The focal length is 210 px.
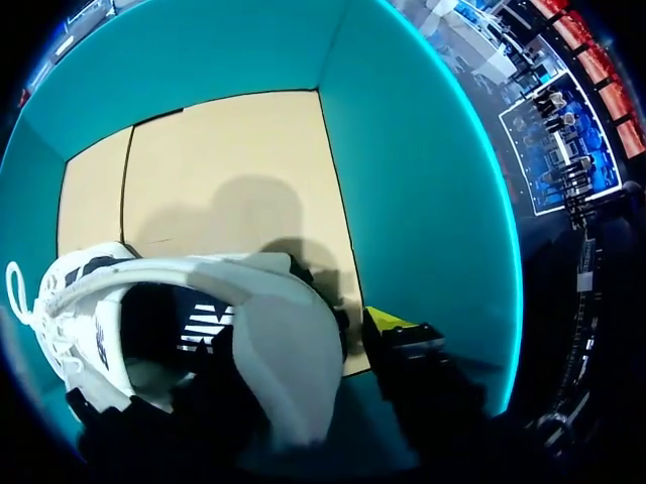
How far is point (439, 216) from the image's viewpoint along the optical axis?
8.0cm

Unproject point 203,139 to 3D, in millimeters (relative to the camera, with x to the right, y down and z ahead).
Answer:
(-114, -85, 159)

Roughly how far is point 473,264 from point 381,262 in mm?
73

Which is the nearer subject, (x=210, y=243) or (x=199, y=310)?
(x=199, y=310)

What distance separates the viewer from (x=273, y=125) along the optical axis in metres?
0.177

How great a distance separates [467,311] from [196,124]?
0.801ft

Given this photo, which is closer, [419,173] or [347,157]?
[419,173]

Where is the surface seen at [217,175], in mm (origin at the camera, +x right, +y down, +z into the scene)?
(-92, -47, 159)

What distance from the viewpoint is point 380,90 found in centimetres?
9.7

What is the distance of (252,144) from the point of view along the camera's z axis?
0.559 feet

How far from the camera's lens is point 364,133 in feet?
0.411

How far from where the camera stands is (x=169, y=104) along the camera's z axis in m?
0.140

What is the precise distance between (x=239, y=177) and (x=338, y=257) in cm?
10.6

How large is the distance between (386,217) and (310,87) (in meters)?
0.167

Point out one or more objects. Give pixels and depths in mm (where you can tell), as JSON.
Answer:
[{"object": "cardboard floor", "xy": [232, 161], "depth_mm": 164}, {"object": "white shoe", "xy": [273, 304]}, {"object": "teal wall", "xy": [404, 151], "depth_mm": 94}]

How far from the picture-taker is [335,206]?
18.0 centimetres

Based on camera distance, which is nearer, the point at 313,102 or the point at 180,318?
the point at 180,318

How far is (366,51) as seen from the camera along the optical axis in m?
0.096
